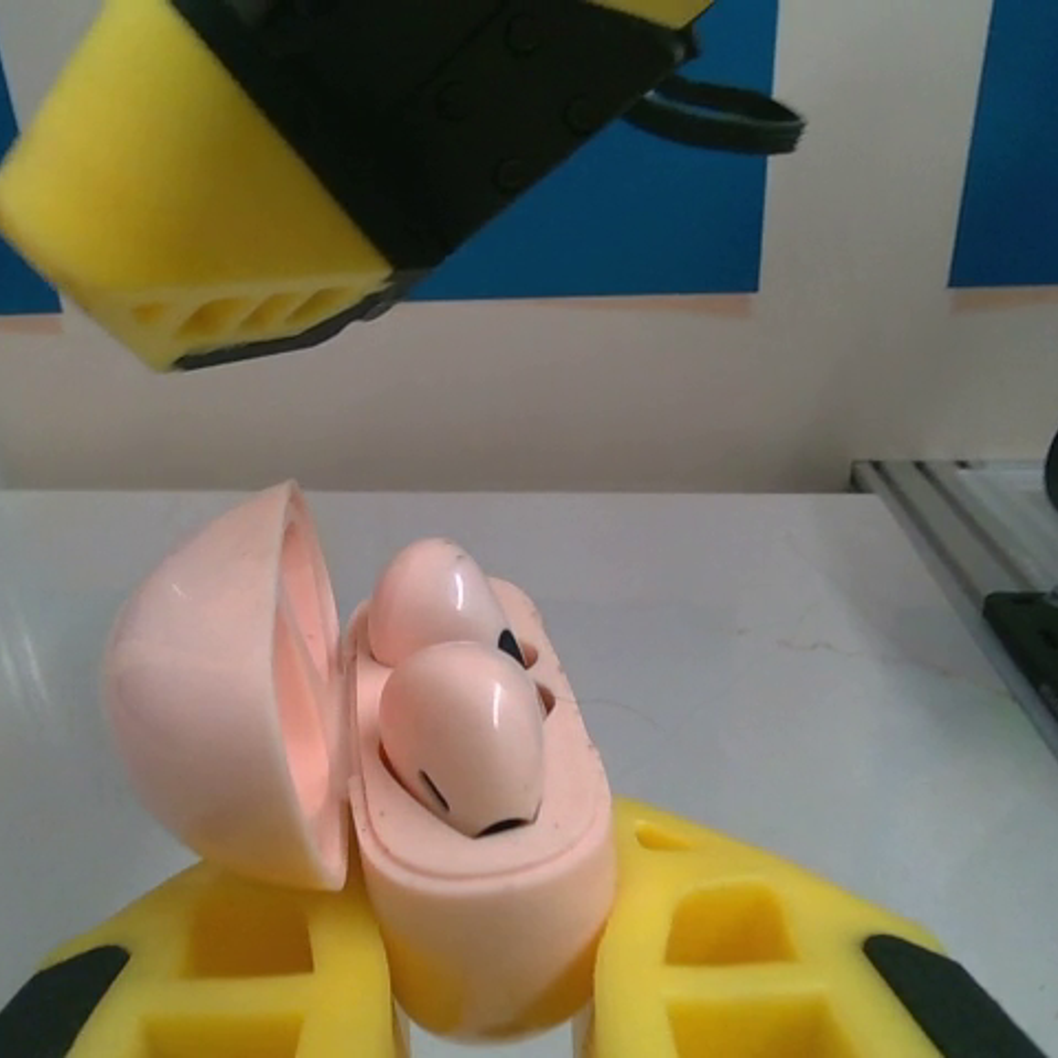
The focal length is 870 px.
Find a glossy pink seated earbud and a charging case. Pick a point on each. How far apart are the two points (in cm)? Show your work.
Glossy pink seated earbud: pixel (459, 710), depth ≈ 6.7 cm
Charging case: pixel (239, 695), depth ≈ 6.4 cm
Gap in the image plane ≈ 1.6 cm
Depth gap = 6.7 - 6.4 = 0.3 cm
Distance = √(gap in the image plane² + depth gap²) = √(1.6² + 0.3²) = 1.6 cm
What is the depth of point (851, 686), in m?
0.39
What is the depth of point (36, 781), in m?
0.36
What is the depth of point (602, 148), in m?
0.58
